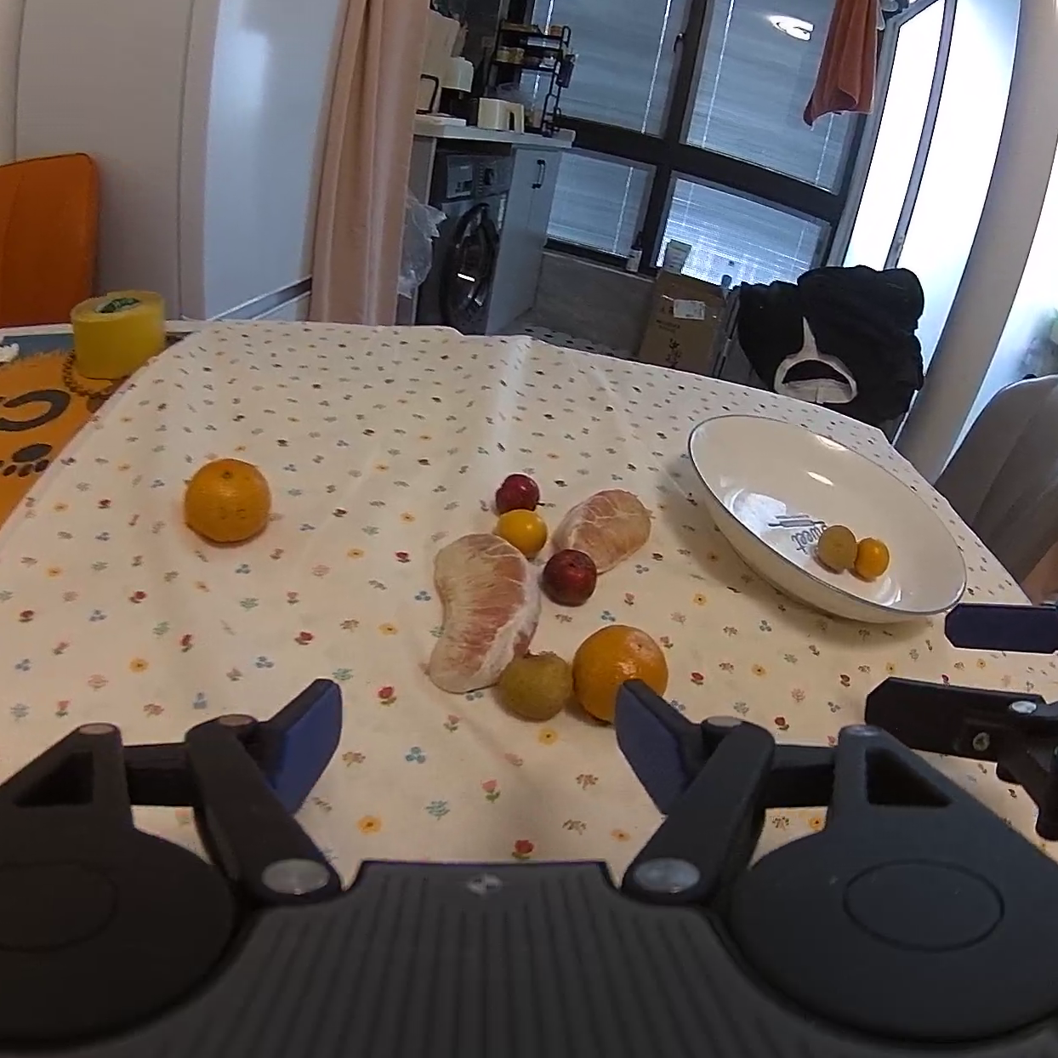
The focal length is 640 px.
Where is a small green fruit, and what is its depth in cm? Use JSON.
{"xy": [536, 685], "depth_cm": 23.6}
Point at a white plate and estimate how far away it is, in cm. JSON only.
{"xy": [761, 475], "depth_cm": 41.6}
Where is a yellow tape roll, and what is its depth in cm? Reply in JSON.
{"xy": [116, 332], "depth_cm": 40.9}
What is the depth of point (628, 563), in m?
0.334
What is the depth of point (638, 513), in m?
0.350
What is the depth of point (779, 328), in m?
1.157
